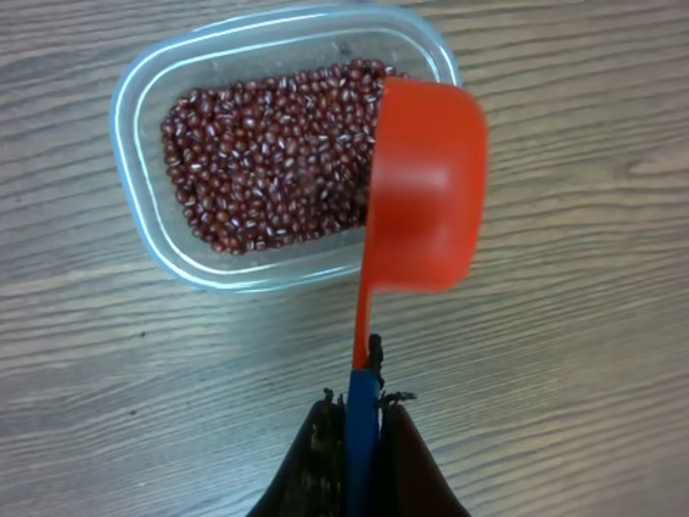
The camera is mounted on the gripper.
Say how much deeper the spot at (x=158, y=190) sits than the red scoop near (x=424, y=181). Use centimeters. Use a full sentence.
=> Along the viewing axis, the spot at (x=158, y=190) lies beyond the red scoop near (x=424, y=181) by 11.2 centimetres.
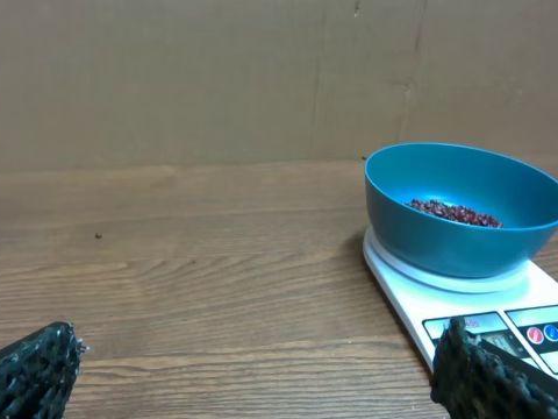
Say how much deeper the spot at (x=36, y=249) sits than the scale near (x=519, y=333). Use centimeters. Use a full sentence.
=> Along the viewing axis, the spot at (x=36, y=249) lies beyond the scale near (x=519, y=333) by 9.8 centimetres.
